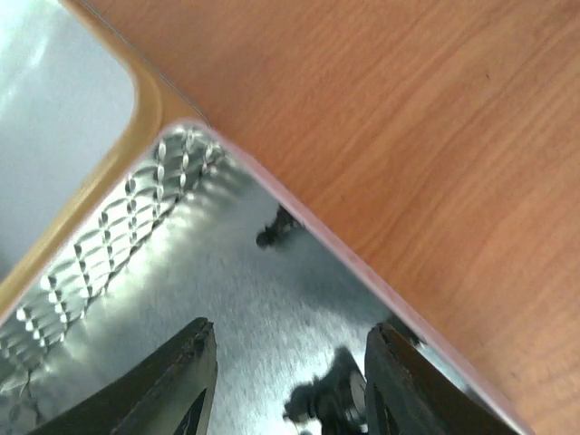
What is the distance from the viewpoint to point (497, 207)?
142 millimetres

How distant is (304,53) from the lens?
0.165m

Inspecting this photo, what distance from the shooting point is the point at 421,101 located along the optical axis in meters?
0.152

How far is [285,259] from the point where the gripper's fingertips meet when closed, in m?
0.064

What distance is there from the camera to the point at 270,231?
159 millimetres

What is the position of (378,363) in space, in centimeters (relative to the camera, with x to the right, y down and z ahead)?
(2.1, 3.5, 8.3)

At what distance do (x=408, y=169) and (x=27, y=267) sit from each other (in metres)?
0.153

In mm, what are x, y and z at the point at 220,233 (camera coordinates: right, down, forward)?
(-32, 8, 167)

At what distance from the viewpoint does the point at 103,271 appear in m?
0.166

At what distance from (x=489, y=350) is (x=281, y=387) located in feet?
0.287

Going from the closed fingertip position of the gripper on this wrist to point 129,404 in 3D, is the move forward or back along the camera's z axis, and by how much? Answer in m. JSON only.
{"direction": "back", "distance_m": 0.043}

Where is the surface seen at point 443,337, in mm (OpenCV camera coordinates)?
(63, 49, 143)

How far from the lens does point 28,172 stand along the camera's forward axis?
196 mm

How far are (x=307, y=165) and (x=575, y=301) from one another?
0.119 metres

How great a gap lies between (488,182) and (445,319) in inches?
2.31

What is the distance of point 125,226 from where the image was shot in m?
0.152

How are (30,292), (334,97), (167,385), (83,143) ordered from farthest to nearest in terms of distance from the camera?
(83,143), (334,97), (30,292), (167,385)

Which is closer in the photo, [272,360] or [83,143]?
[272,360]

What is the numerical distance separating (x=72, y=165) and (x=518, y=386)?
0.233 meters

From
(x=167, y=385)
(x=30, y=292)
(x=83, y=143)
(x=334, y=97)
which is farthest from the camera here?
(x=83, y=143)

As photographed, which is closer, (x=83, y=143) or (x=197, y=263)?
(x=197, y=263)

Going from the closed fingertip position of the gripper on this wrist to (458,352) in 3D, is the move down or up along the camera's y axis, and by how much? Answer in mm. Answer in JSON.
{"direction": "down", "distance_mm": 22}

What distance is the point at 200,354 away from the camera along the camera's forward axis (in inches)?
3.13

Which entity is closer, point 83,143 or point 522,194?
point 522,194

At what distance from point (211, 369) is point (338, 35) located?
5.82 inches

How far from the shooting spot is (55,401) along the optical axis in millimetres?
179

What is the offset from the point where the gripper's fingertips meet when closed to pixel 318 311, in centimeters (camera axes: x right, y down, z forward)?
(1.1, 0.9, 5.8)
